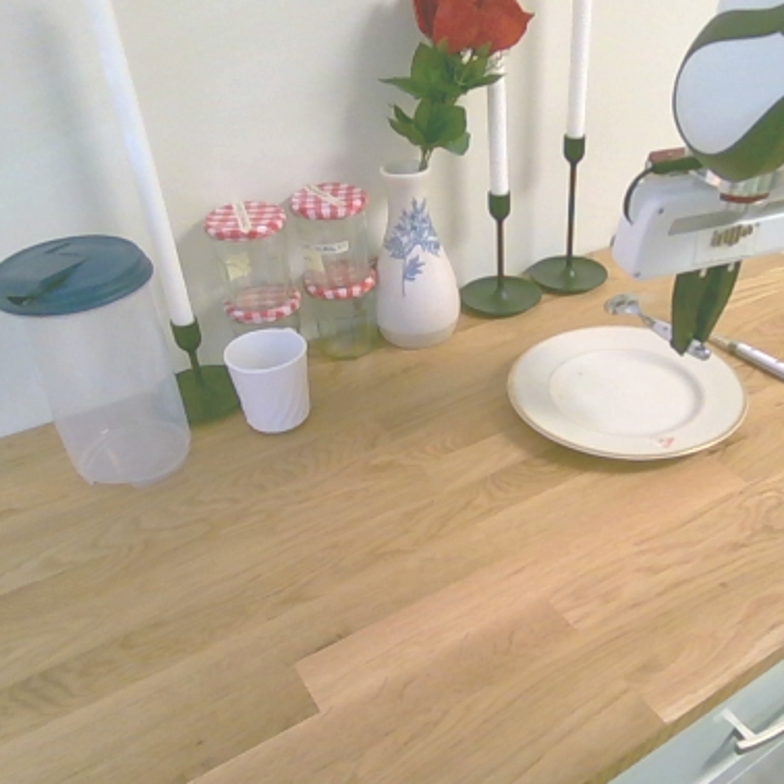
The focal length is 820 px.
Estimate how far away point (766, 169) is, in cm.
50.0
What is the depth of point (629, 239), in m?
0.650
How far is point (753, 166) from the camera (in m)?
0.496
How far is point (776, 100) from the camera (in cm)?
45.9
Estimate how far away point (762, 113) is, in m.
0.467
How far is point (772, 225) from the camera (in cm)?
69.7
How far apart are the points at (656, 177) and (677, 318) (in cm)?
16.3
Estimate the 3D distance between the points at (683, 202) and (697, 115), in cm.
14.3
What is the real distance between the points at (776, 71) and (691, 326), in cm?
31.2
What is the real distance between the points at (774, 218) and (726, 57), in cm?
24.6
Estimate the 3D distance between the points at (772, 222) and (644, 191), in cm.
13.6
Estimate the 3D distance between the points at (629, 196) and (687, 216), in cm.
5.6
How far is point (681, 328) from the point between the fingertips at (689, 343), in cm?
2.5
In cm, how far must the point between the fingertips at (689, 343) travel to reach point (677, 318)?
3.2
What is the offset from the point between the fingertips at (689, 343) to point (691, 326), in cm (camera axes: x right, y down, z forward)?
-0.6, -1.2, -3.0
